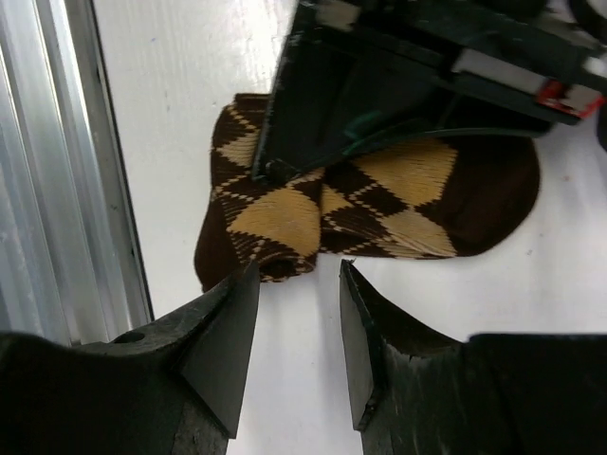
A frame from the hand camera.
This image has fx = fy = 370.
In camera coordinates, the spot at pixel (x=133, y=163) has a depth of 8.5in.
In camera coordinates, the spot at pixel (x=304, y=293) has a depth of 8.4in.
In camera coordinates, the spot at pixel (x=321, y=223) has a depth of 7.3in.
